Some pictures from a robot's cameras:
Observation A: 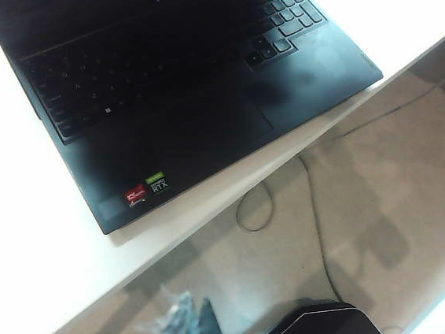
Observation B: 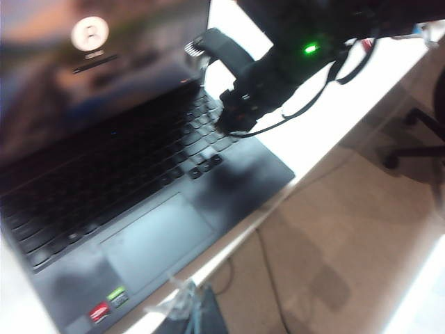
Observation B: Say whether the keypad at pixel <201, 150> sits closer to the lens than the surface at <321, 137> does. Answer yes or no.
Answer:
Yes
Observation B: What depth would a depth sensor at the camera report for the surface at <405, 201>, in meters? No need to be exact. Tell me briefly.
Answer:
About 1.50 m from the camera.
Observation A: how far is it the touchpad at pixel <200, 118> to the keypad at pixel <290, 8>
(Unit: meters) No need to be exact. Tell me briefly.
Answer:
0.20 m or so.
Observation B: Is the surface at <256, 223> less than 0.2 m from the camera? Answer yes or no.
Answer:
No
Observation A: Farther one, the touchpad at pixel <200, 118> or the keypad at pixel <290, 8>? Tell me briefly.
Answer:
The more distant is the keypad.
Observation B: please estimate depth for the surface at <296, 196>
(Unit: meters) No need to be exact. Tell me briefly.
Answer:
1.41 m, roughly.
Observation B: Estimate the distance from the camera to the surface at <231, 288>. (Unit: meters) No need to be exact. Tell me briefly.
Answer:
Roughly 1.14 m.
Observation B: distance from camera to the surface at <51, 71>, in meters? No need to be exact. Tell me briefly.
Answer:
About 0.35 m.
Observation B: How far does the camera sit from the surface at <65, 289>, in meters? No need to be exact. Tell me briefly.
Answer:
The camera is 0.35 m from the surface at <65, 289>.
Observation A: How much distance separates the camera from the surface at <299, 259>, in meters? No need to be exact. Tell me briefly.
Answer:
1.11 m, roughly.
